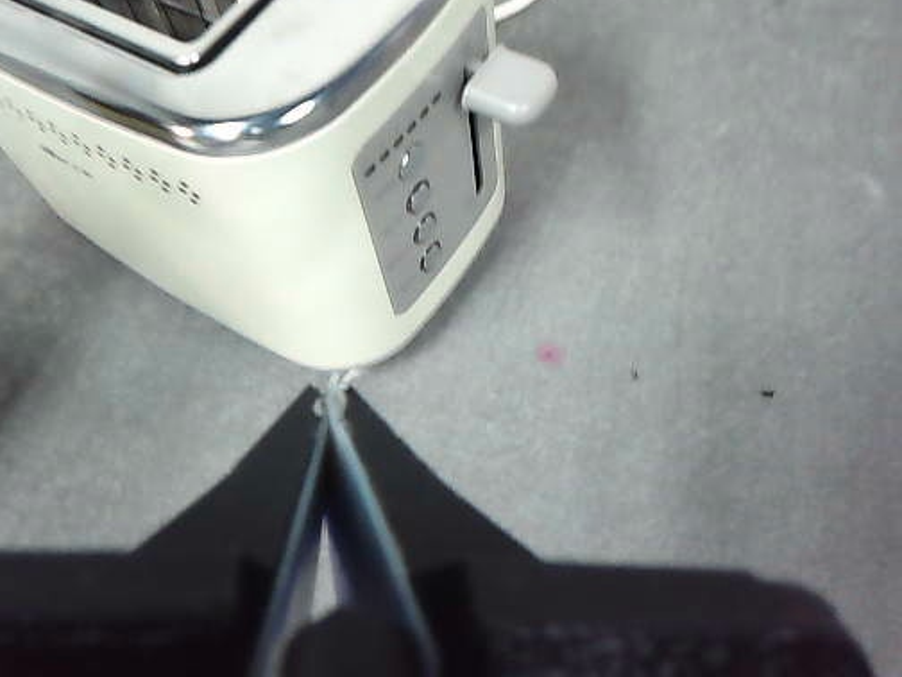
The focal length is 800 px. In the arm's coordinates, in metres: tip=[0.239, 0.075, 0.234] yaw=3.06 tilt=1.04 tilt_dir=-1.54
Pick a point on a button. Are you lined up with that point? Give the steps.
Button: at (419, 194)
Where the gripper would land if it went straight down: (452, 667)
Error right in the image: about 0.007 m, ignoring height (the point only appears left of the landing spot because of the viewpoint)
Error up in the image: about 0.142 m
Image right, in the arm's axes = (cos(yaw), sin(yaw)) = (cos(3.06), sin(3.06)) = (-0.997, 0.082)
Image up, in the arm's axes = (-sin(yaw), cos(yaw)) = (-0.082, -0.997)
Move = error right * image right + error up * image up = 0.007 * (-0.997, 0.082) + 0.142 * (-0.082, -0.997) = (-0.019, -0.141) m
Target = tip + move = (0.239, 0.075) + (-0.019, -0.141) = (0.220, -0.066) m
Distance to move = sqrt((-0.019)^2 + (-0.141)^2) = 0.142 m
Lined up (within 0.02 m)? 0.142 >= 0.02, so no
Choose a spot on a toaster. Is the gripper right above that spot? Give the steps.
Toaster: at (219, 33)
Where the gripper would land if it went straight down: (452, 667)
Error right in the image: about -0.049 m
Error up in the image: about 0.154 m
Image right, in the arm's axes = (cos(yaw), sin(yaw)) = (cos(3.06), sin(3.06)) = (-0.997, 0.082)
Image up, in the arm's axes = (-sin(yaw), cos(yaw)) = (-0.082, -0.997)
Move = error right * image right + error up * image up = -0.049 * (-0.997, 0.082) + 0.154 * (-0.082, -0.997) = (0.036, -0.158) m
Target = tip + move = (0.239, 0.075) + (0.036, -0.158) = (0.275, -0.083) m
Distance to move = sqrt(0.036^2 + (-0.158)^2) = 0.162 m
Lined up (within 0.02 m)? 0.162 >= 0.02, so no
